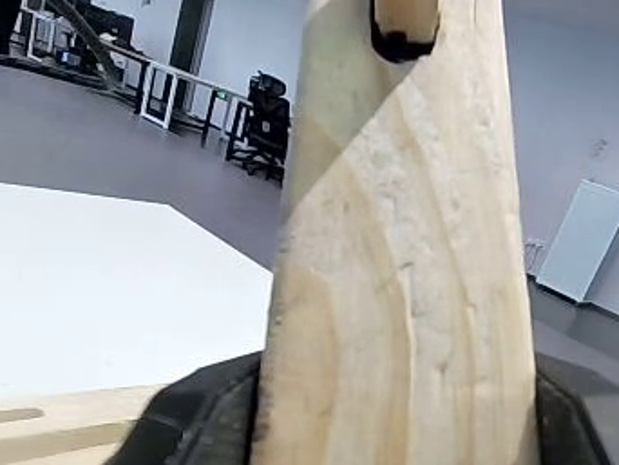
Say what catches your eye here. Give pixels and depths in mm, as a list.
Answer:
- leg (393,315): 82 mm

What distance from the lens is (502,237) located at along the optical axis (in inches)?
3.46

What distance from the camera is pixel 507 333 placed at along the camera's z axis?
7.9 cm

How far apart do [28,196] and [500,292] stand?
74.8 cm

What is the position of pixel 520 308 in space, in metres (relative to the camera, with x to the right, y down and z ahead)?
(0.033, 0.012, 0.082)

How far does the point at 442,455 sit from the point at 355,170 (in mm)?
47

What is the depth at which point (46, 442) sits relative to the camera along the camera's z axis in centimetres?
27.2

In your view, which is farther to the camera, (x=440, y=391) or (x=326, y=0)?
(x=326, y=0)

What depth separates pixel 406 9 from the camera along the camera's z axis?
95 mm

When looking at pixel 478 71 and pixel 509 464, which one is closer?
pixel 509 464

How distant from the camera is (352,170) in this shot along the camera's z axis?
9.2 cm

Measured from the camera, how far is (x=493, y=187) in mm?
91

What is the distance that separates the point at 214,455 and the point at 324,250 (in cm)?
3.5

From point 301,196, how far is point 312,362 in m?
0.027

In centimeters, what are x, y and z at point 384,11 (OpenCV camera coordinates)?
(1.3, -3.6, 9.7)

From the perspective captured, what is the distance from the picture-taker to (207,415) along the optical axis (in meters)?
0.071

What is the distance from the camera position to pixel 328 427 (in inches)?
3.00
